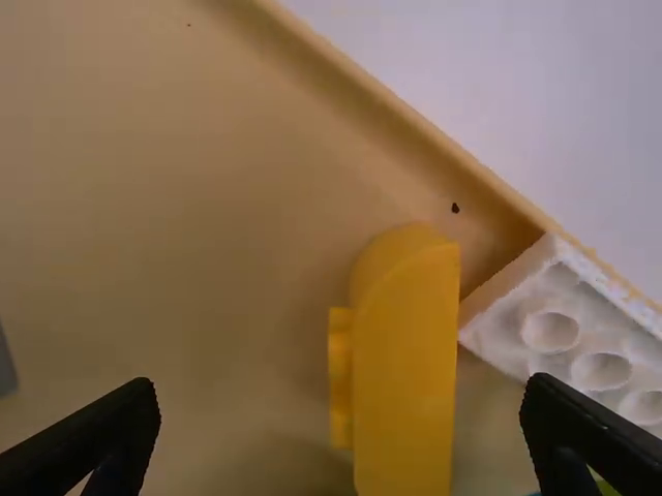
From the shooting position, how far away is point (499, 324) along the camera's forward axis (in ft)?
0.306

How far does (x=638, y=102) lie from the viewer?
99mm

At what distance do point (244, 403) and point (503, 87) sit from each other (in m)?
0.108

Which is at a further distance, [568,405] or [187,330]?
[187,330]

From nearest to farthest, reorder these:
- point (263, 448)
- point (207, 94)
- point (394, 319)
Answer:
point (394, 319), point (207, 94), point (263, 448)

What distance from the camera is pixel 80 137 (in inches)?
3.86

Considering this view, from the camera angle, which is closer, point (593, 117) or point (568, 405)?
point (568, 405)

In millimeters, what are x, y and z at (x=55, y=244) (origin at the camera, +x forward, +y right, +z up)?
(103, -74, 2)

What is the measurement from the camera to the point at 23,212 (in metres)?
0.102

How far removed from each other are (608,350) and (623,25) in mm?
78

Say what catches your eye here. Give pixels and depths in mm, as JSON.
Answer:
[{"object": "yellow block", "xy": [403, 373], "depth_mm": 77}, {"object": "white block", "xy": [559, 300], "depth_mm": 91}]

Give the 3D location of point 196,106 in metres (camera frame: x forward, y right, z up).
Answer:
(0.097, -0.035, 0.035)

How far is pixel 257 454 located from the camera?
117 millimetres

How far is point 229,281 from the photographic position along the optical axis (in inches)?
4.17

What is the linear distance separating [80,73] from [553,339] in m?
0.128

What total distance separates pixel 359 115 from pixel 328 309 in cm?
5.0

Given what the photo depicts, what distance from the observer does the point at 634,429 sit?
6.6 cm

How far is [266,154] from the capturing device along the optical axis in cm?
9.9
